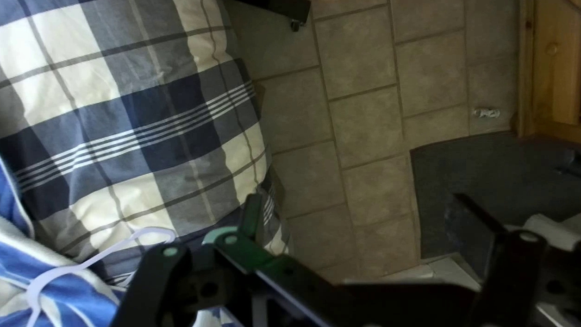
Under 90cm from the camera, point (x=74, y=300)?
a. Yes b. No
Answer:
a
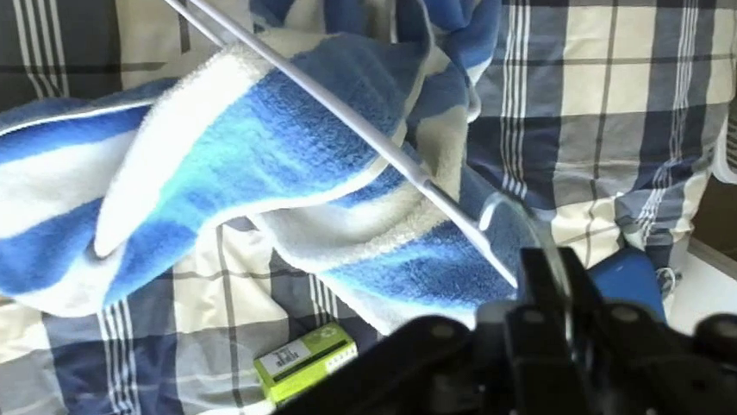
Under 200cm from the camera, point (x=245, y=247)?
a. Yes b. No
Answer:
a
